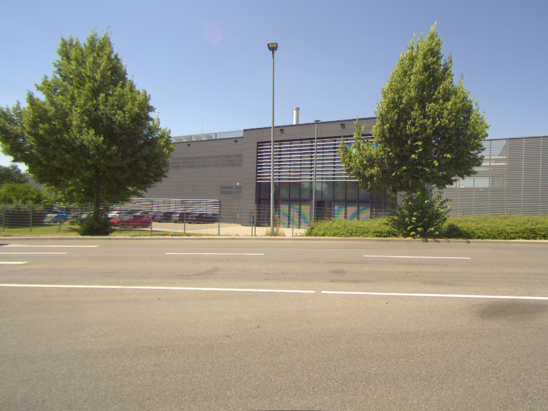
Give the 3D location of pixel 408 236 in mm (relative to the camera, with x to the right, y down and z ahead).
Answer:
(5326, 1197, 13100)

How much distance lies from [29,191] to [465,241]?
36.2m

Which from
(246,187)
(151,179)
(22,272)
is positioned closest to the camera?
(22,272)

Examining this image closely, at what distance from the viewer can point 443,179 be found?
14.8m

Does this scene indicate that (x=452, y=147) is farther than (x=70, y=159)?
No

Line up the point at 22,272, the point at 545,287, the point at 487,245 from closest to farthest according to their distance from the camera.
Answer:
the point at 545,287
the point at 22,272
the point at 487,245

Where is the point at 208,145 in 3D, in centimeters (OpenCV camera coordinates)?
(-951, -842, 5000)

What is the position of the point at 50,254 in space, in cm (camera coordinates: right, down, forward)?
(-611, 129, 953)

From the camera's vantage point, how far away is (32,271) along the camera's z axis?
731cm

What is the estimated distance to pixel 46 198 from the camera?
1311 inches

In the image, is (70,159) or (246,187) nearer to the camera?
(70,159)

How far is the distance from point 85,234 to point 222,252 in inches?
315

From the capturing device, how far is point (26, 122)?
1537cm

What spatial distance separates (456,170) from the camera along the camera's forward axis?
14.5m

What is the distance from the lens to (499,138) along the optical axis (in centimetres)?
2981

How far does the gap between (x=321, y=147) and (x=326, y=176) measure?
10.7ft

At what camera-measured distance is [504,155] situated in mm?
29616

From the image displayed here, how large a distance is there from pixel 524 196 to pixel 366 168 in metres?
22.9

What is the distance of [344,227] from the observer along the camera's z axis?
1906cm

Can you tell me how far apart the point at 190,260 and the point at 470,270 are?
663 cm

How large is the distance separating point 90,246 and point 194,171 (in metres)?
40.9

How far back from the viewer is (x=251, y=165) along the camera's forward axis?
4190 cm

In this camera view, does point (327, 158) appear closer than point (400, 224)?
No
